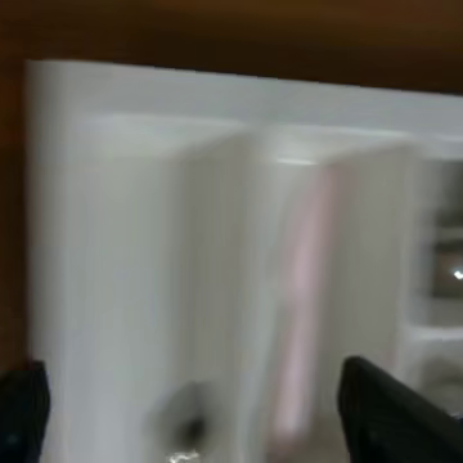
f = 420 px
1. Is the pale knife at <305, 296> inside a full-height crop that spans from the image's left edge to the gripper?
no
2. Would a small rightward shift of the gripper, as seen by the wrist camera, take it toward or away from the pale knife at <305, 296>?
toward
